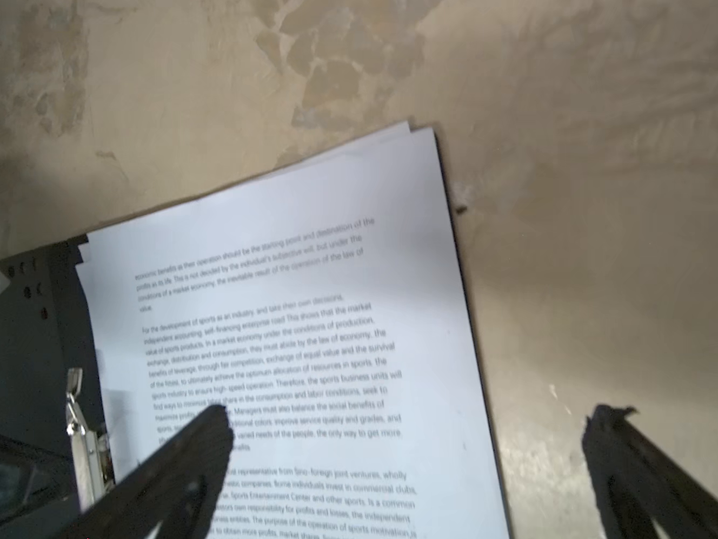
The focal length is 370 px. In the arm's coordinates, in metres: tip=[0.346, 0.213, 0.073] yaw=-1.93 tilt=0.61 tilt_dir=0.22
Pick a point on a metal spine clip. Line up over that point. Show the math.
Metal spine clip: pixel (75, 409)
Spot straight below the gripper: (456, 361)
Error right in the picture: about -0.232 m
Error up in the picture: about -0.050 m
Picture right, in the arm's axes = (cos(yaw), sin(yaw)) = (cos(-1.93), sin(-1.93)) = (-0.352, -0.936)
Picture up, in the arm's axes = (-sin(yaw), cos(yaw)) = (0.936, -0.352)
Move = error right * picture right + error up * picture up = -0.232 * (-0.352, -0.936) + (-0.050) * (0.936, -0.352) = (0.035, 0.235) m
New position = tip + move = (0.346, 0.213) + (0.035, 0.235) = (0.381, 0.448) m
Distance to move = sqrt(0.035^2 + 0.235^2) = 0.238 m
Already lined up (within 0.02 m)? 0.238 >= 0.02, so no
